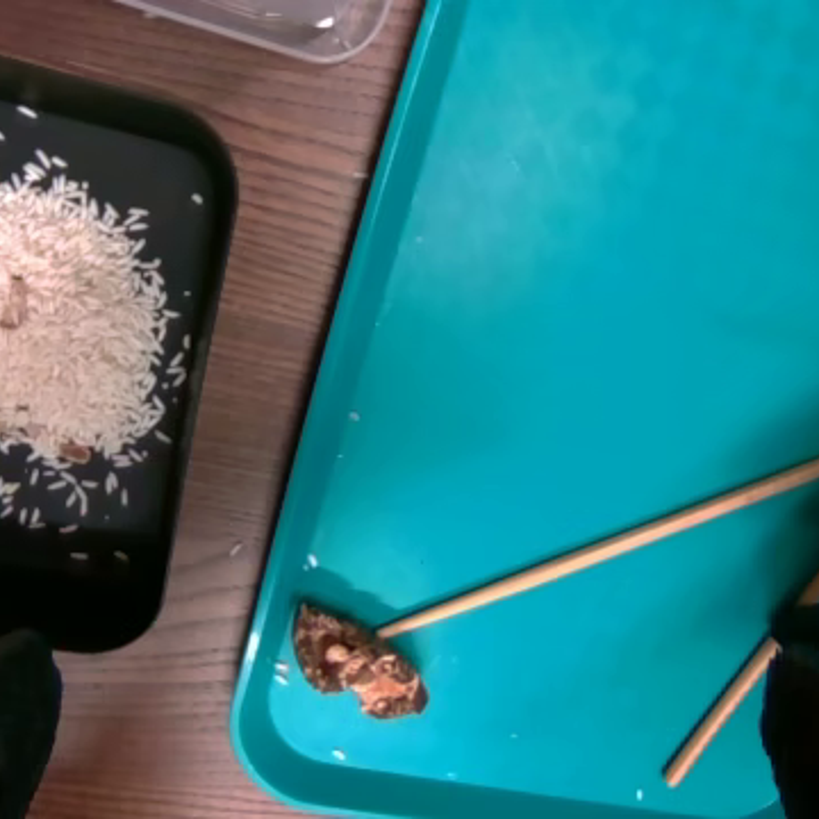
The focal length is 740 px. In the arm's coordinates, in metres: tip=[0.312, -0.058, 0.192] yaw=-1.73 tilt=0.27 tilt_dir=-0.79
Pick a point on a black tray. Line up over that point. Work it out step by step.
Black tray: at (71, 588)
Where the gripper would land: (329, 385)
Error right in the picture ~ -0.100 m
Error up in the picture ~ -0.079 m
Picture right, in the arm's axes = (cos(yaw), sin(yaw)) = (cos(-1.73), sin(-1.73)) = (-0.159, -0.987)
Picture up, in the arm's axes = (-sin(yaw), cos(yaw)) = (0.987, -0.159)
Move = error right * picture right + error up * picture up = -0.100 * (-0.159, -0.987) + (-0.079) * (0.987, -0.159) = (-0.062, 0.111) m
New position = tip + move = (0.312, -0.058) + (-0.062, 0.111) = (0.250, 0.053) m
Distance to move = sqrt((-0.062)**2 + 0.111**2) = 0.127 m
Already lined up (within 0.02 m)? 0.127 >= 0.02, so no
